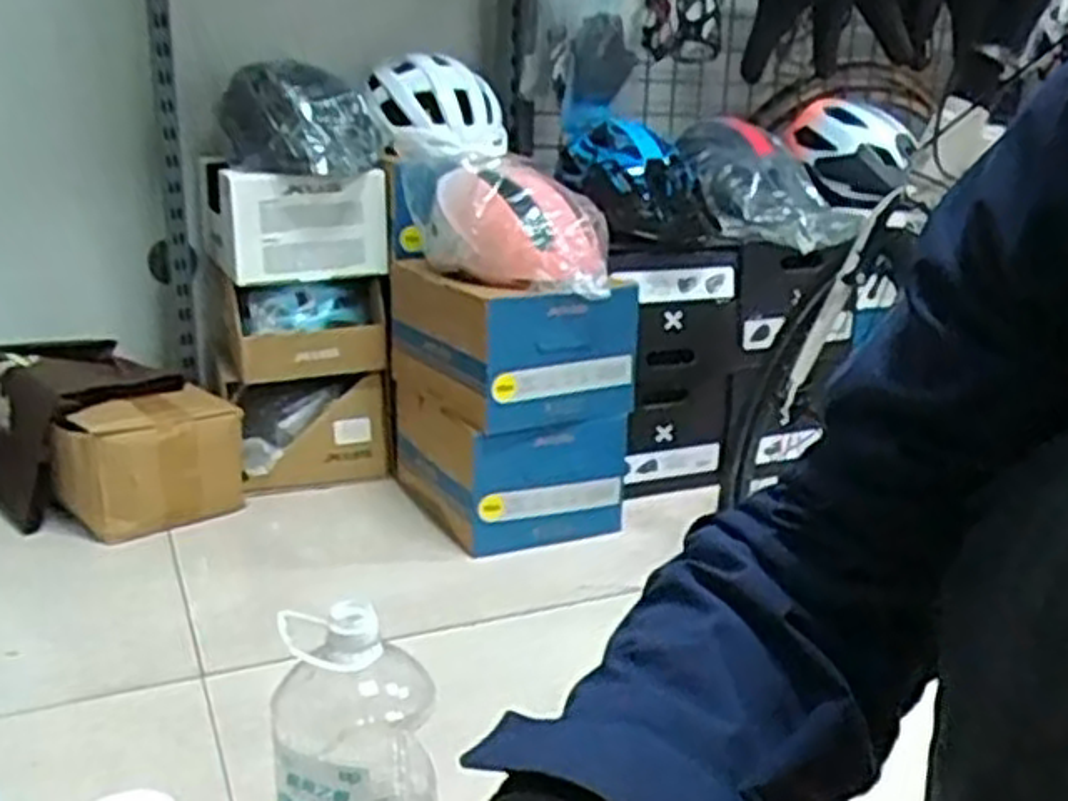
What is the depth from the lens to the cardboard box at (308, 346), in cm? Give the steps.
Edge pixels: (208, 326), (386, 326)
Real size across the line of sight ≈ 29.0 cm
Size in the image = 386 - 208 = 178 px
Focal length ≈ 1040 px
Distance = focal length × real size / size in the image = 1040 × 29.0 / 178 = 169.4 cm
